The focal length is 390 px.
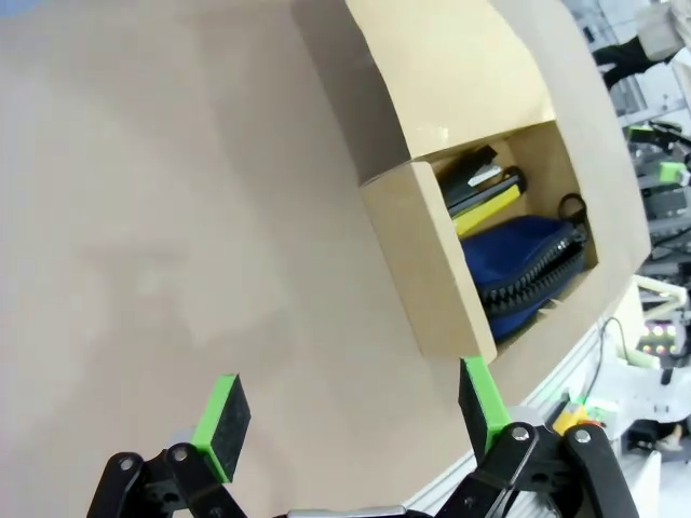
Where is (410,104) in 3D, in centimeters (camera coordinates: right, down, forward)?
(5.1, -12.6, 29.0)

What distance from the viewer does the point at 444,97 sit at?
308 millimetres

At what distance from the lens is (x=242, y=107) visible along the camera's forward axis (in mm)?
315

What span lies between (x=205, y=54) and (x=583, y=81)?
0.692 m

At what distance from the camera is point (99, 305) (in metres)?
0.253

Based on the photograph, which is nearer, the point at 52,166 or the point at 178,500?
the point at 178,500

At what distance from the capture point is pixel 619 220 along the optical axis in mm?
619

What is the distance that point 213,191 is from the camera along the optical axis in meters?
0.300

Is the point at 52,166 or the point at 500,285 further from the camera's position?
the point at 500,285

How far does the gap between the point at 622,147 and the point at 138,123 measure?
2.852 feet

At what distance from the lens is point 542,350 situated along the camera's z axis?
477 millimetres

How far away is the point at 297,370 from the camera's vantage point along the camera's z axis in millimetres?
323

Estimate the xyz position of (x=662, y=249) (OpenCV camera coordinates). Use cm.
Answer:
(206.4, -9.5, 197.0)

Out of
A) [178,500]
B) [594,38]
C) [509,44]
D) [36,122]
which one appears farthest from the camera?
[594,38]

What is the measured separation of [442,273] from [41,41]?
412mm

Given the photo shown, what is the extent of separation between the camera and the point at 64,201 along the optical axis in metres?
0.243

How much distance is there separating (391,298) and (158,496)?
296mm

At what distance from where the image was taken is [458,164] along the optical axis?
41.4cm

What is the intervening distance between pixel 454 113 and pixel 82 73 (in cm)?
32.1

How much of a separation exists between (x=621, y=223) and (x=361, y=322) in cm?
59.5

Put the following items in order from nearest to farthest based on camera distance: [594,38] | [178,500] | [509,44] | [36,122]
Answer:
[178,500] < [36,122] < [509,44] < [594,38]

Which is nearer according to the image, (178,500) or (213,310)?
(178,500)

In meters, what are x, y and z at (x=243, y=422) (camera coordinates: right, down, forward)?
(-0.040, 0.062, 0.141)
